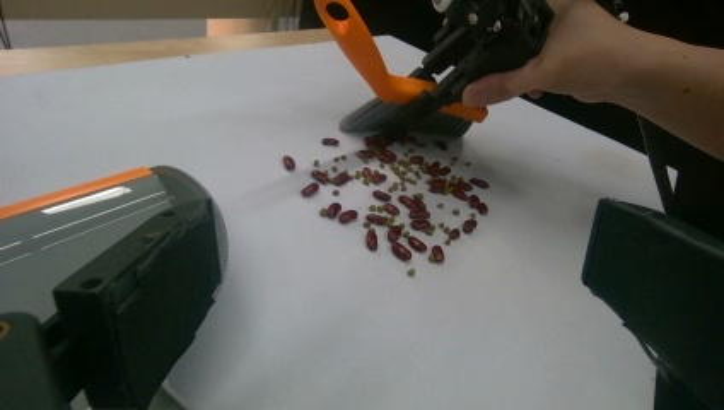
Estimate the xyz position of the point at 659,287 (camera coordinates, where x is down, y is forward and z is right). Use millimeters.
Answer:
(16, 72, 58)

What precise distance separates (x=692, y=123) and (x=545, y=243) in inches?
5.57

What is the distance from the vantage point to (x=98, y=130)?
276mm

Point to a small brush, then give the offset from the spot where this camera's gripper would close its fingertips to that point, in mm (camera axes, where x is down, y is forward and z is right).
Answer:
(366, 52), offset (-119, 171, -7)

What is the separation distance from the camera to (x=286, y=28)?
1830 millimetres

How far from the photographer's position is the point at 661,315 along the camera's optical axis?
0.07 meters

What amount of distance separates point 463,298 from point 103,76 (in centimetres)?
36.9

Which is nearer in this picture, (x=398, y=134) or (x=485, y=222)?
(x=485, y=222)

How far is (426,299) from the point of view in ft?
0.74

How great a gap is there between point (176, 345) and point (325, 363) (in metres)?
0.12

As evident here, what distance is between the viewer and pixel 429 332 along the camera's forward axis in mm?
208

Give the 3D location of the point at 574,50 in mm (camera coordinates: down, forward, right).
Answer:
(-110, 263, 152)

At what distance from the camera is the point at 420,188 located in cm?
31.8

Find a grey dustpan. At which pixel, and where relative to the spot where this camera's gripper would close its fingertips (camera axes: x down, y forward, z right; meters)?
[77, 212], offset (0.002, 0.097, -0.171)

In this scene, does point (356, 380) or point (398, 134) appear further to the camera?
point (398, 134)

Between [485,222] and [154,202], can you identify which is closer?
[154,202]

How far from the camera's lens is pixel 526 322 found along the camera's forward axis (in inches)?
9.08

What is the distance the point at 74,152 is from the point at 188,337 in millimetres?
246

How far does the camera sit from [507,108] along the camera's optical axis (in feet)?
1.75
